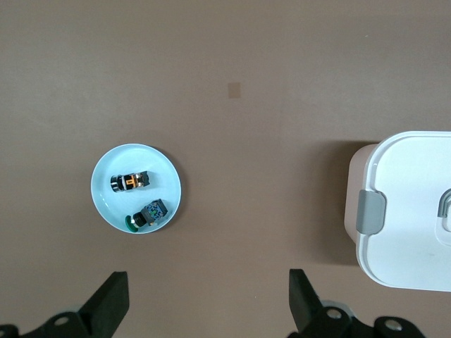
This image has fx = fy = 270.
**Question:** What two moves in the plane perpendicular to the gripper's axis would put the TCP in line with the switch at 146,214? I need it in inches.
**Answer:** left 5.9; down 2.2

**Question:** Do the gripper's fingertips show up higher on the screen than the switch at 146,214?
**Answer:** no

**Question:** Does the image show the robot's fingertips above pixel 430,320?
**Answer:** yes

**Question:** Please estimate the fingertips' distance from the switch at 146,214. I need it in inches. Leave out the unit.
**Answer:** 16.1

